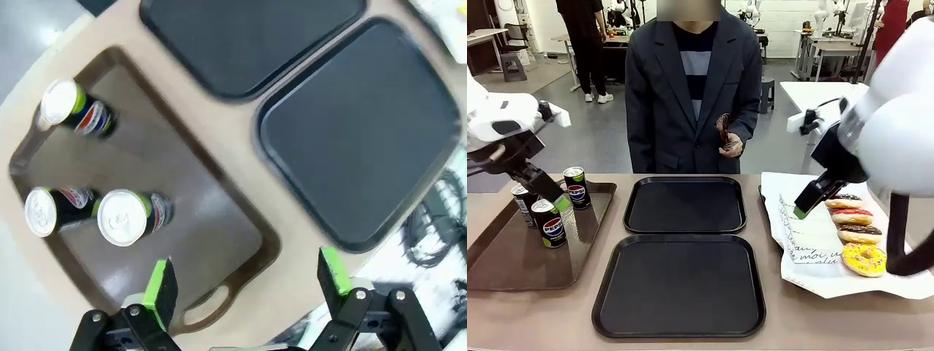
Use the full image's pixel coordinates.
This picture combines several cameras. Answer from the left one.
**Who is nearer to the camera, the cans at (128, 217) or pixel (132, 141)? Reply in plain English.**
Going with the cans at (128, 217).

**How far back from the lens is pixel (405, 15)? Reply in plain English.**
Its depth is about 342 mm.

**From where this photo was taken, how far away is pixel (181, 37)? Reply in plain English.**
342 mm or so.

